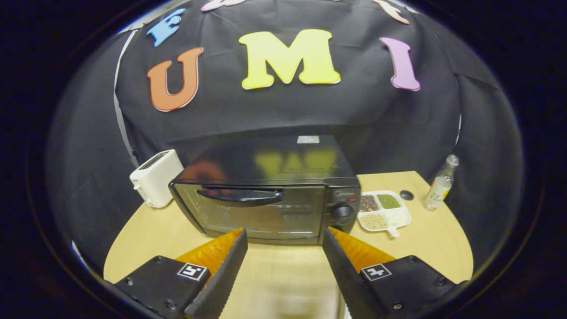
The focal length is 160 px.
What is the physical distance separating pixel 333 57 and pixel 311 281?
763 millimetres

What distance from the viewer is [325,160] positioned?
10.61 inches

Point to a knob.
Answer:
(343, 211)

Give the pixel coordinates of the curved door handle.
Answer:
(240, 195)

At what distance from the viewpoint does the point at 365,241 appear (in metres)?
0.288

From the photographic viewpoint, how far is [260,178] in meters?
0.236

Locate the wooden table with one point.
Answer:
[427,236]

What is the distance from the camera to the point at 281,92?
0.536 metres

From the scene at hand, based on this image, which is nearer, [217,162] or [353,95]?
[217,162]

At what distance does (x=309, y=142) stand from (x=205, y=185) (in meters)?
0.243

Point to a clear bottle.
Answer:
(440, 183)

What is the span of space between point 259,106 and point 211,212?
0.447 meters

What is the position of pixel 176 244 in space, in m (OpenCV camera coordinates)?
(-0.294, 0.255, 0.298)

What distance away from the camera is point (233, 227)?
288 mm

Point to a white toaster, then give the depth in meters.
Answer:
(155, 178), 0.415 meters

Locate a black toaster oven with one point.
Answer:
[268, 186]

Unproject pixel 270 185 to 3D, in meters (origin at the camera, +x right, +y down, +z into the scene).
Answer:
(-0.018, 0.042, 0.219)

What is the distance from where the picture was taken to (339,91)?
0.513 meters

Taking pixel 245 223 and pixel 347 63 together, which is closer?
pixel 245 223

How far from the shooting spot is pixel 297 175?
0.766 feet

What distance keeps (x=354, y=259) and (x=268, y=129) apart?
553 millimetres

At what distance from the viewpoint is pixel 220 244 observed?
0.107 m

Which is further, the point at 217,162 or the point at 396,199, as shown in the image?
the point at 396,199
